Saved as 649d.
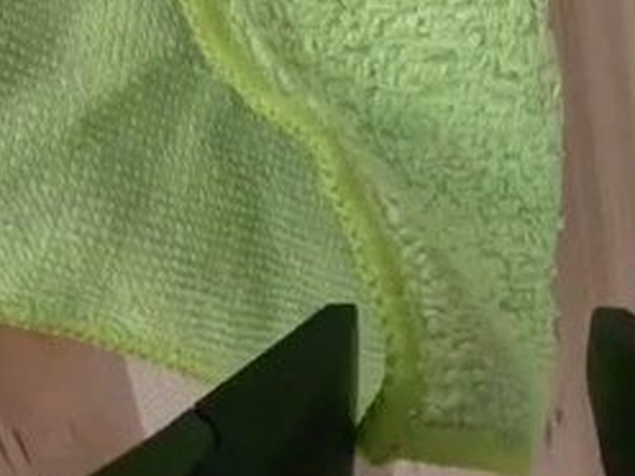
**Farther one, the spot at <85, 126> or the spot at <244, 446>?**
spot at <85, 126>

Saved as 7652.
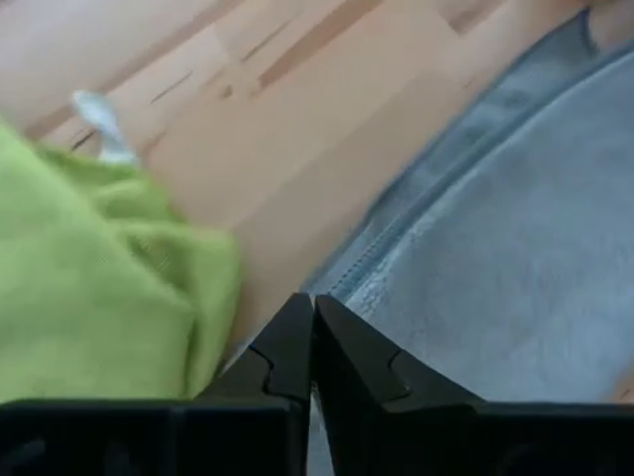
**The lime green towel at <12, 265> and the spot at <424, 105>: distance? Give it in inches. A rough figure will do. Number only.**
8

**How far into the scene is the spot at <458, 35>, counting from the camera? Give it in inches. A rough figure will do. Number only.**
10

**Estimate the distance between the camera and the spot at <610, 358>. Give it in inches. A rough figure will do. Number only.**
9

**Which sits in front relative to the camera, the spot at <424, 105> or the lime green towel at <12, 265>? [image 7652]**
lime green towel at <12, 265>

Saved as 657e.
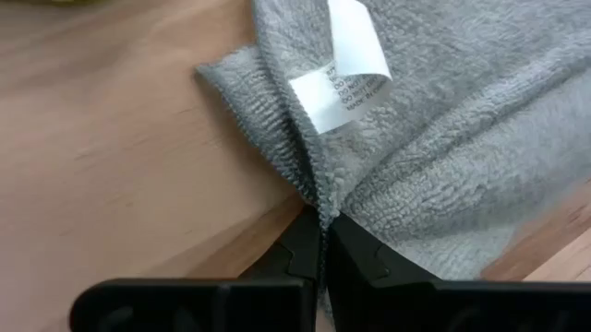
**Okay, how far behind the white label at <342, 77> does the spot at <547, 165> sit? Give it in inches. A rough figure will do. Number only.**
1

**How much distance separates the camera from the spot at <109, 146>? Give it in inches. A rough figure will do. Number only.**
4

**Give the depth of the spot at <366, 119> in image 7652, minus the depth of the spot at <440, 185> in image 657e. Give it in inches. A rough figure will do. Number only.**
4

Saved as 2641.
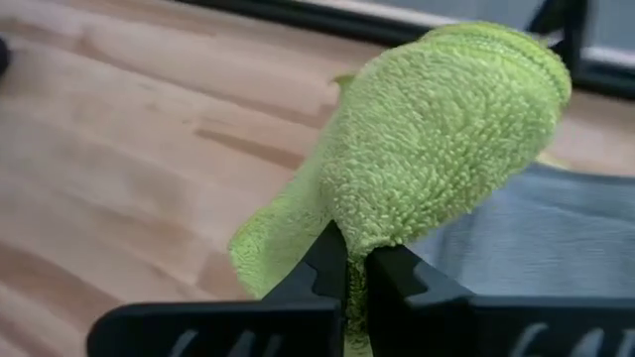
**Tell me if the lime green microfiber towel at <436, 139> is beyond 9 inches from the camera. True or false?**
false

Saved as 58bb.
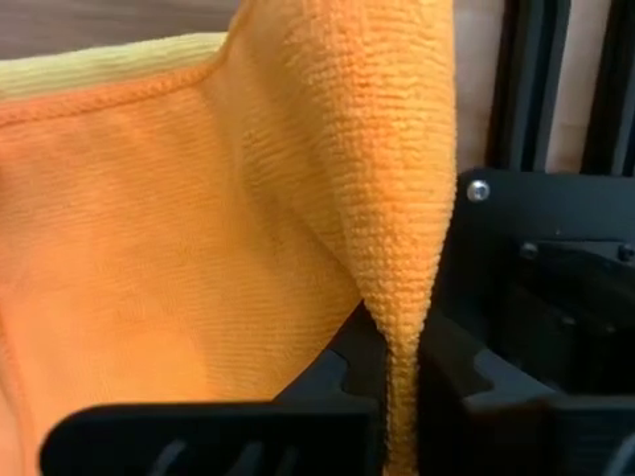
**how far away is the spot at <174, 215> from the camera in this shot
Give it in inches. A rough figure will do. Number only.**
7

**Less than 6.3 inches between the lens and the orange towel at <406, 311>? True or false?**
true

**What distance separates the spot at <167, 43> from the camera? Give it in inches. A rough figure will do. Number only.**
6

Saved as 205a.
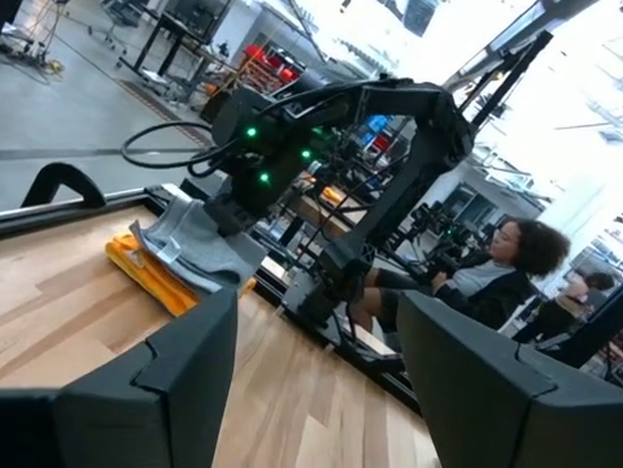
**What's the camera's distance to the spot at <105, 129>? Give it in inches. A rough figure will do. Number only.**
140

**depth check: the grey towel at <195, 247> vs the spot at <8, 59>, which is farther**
spot at <8, 59>

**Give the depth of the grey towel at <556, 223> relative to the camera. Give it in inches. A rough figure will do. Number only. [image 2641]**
10

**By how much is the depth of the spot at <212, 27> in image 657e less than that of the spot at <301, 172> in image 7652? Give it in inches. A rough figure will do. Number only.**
4

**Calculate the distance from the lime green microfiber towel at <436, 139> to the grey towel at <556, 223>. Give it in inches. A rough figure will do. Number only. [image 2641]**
9

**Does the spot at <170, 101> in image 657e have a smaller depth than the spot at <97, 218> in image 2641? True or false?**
true

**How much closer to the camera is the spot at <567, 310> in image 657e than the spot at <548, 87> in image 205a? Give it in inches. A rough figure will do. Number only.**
177

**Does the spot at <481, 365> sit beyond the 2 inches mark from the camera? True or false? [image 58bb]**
true

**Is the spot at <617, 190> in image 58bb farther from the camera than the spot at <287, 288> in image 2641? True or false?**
true

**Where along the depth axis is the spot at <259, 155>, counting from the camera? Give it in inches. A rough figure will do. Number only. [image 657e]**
4

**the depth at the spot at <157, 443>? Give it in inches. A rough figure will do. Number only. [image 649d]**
3

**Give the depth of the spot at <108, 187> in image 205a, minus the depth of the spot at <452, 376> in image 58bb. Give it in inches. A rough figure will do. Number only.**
104

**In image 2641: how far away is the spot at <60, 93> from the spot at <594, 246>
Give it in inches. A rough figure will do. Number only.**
22

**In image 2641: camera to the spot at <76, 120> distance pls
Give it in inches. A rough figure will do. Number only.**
15

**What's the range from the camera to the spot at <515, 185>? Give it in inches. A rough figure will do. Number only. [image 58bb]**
7

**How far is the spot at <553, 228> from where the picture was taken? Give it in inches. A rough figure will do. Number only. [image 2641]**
10

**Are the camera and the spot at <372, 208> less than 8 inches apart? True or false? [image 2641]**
true

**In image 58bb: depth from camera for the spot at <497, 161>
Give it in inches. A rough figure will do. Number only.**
7

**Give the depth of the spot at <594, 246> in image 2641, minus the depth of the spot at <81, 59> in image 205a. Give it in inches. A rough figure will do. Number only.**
-180

